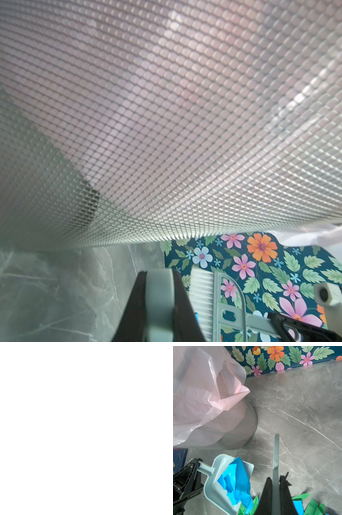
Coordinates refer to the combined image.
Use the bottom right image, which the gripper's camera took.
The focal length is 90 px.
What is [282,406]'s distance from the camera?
37.4 centimetres

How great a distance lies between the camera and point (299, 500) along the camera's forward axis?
270mm

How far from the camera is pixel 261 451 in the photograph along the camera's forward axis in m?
0.367

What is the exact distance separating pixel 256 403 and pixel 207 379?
0.898ft

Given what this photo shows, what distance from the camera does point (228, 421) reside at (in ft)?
0.959

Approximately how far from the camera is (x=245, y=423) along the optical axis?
356mm

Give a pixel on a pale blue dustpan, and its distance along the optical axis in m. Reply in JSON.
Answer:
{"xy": [214, 486], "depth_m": 0.308}

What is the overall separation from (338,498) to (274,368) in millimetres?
524

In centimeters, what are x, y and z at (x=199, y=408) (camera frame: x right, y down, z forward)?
(-10.2, -3.7, 18.9)

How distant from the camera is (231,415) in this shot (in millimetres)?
295

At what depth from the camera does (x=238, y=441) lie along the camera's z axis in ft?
1.240

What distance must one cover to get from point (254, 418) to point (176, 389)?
25.4 centimetres

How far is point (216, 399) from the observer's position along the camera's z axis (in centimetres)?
19.7

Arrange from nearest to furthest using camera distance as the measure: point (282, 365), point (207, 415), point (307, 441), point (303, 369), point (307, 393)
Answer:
point (207, 415), point (307, 441), point (307, 393), point (303, 369), point (282, 365)

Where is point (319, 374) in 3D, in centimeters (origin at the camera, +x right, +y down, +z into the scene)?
(24.5, -20.9, 33.5)

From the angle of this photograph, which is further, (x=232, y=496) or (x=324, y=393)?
(x=324, y=393)

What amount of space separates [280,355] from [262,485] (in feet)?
1.599

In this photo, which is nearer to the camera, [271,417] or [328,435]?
[328,435]
